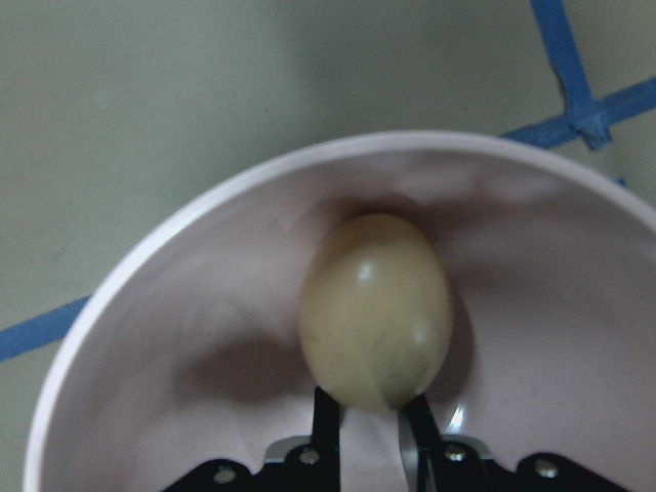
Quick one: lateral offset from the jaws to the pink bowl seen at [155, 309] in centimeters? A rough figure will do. Left by 7 centimeters
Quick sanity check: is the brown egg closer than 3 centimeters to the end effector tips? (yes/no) No
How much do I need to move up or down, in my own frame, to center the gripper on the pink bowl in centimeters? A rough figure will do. Up by 4 centimeters
